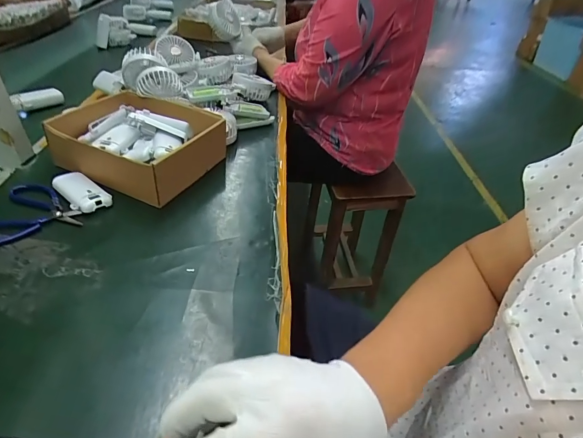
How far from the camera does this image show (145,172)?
0.442 meters

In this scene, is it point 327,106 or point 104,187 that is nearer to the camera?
point 104,187

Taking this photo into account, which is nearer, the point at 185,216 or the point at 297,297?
the point at 185,216

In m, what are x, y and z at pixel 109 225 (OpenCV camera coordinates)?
(-0.233, 0.008, 0.437)

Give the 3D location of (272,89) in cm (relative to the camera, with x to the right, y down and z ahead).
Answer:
(-4.6, -29.7, 81.2)

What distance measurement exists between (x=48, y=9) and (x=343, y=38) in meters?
1.009

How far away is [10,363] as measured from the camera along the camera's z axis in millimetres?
295

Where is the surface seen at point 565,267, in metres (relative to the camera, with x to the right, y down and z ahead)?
(0.170, 0.030, 0.229)

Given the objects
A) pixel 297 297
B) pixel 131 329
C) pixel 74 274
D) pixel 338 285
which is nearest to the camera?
pixel 131 329

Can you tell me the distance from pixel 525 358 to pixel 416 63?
0.734 meters

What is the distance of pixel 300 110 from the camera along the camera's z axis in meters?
0.869

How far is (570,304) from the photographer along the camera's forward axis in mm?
206

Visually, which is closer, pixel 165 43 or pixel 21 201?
pixel 21 201

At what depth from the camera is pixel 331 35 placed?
0.688 meters

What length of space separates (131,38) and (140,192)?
768 mm

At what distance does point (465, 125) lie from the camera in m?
2.558

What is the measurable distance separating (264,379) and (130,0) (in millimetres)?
1508

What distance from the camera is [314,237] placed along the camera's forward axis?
135.2 centimetres

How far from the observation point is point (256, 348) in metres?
0.337

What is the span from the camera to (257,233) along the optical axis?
0.457 metres

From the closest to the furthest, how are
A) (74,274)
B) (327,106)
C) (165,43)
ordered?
(74,274) → (165,43) → (327,106)

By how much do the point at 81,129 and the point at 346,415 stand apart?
0.550m

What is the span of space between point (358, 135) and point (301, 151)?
16.1cm
